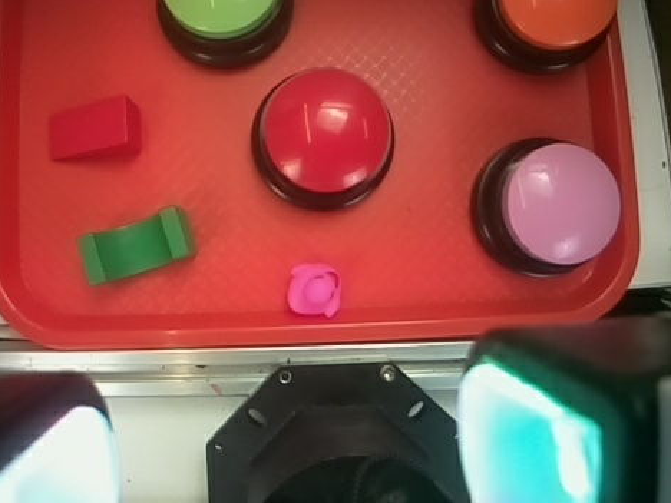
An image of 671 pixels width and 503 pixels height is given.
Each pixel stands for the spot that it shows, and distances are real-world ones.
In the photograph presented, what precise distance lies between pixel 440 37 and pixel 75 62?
240 mm

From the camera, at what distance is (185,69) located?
11.49 inches

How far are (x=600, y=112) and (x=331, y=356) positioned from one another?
23.4cm

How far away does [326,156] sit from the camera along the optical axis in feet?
0.901

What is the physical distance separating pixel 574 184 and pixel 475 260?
0.236 ft

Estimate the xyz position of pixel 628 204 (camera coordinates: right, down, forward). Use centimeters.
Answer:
(18.5, -2.9, 30.1)

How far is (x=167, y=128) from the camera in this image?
0.290 meters

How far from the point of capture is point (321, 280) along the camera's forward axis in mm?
289

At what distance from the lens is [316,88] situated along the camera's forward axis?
27.0 centimetres

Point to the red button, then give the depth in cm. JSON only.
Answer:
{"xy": [324, 135], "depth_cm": 27.1}

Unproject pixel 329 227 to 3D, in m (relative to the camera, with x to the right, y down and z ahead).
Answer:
(-0.004, -0.015, 0.298)

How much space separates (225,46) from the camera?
278 mm

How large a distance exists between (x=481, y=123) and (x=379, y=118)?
0.077 meters

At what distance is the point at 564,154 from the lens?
10.89 inches

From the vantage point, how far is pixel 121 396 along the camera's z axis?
28.3cm
